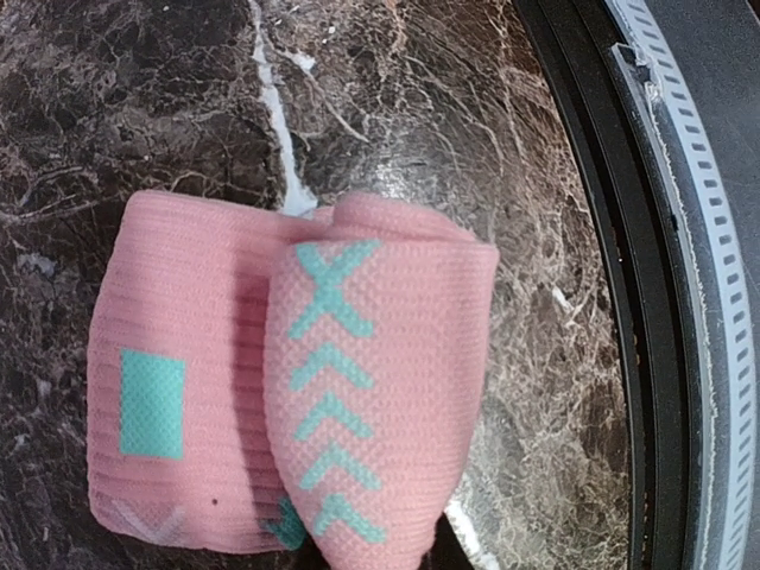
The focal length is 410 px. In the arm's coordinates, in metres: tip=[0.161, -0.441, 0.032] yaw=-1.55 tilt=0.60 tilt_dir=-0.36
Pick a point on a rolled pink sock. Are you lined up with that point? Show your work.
Rolled pink sock: at (298, 393)
Where the gripper would land if it went straight down: (362, 478)
Offset right in the image ≈ -0.020 m
Offset up in the image ≈ 0.033 m
Image right, in the arm's axes = (cos(yaw), sin(yaw)) = (cos(-1.55), sin(-1.55)) = (0.021, -1.000)
Image up, in the arm's axes = (-sin(yaw), cos(yaw)) = (1.000, 0.021)
Move = offset right × image right + offset up × image up = -0.020 × (0.021, -1.000) + 0.033 × (1.000, 0.021) = (0.033, 0.021) m
Target = tip + move = (0.161, -0.441) + (0.033, 0.021) = (0.194, -0.420) m
Length of the move = √(0.033² + 0.021²) = 0.039 m
Lined up (within 0.02 m)? 0.039 ≥ 0.02, so no
